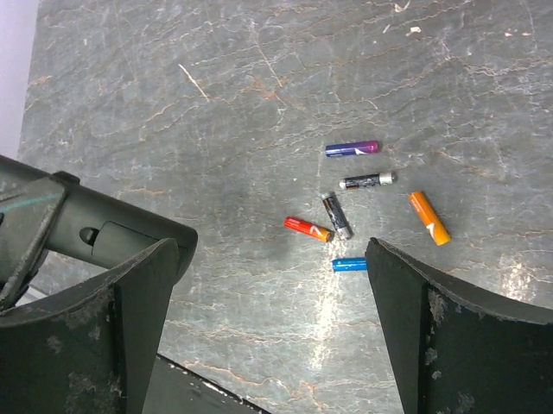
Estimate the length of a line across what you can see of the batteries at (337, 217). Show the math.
Actual size ≈ 4.1 cm
Opposite edges: (327, 194), (347, 239)
Size in the image = √((347 − 327)² + (239 − 194)²) = 49 px
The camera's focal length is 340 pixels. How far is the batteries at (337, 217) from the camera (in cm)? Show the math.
Distance from the camera = focal length × actual size / size in the image = 340 × 4.1 / 49 = 28.4 cm
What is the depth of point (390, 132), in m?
0.27
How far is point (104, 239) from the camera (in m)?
0.21
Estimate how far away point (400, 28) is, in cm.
27.3
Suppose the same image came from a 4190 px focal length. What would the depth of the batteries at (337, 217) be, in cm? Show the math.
Distance from the camera = focal length × actual size / size in the image = 4190 × 4.1 / 49 = 350.6 cm
